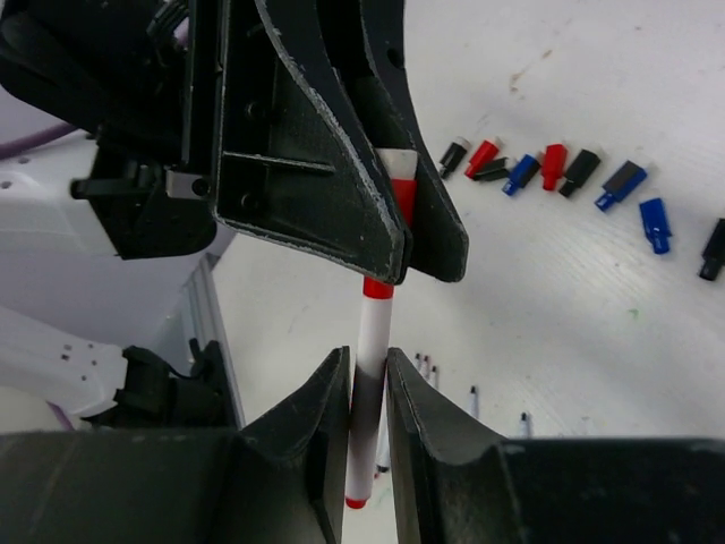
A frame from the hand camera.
<question>fingertips—the spot at 372,340 distance? Report lengths in centimetres.</question>
<answer>approximately 2.4 cm</answer>
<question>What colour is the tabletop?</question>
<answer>The tabletop is white.</answer>
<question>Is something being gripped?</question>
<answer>Yes, a pen-like object is being gripped.</answer>
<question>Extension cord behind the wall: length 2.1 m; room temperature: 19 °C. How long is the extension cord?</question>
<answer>2.1 m</answer>
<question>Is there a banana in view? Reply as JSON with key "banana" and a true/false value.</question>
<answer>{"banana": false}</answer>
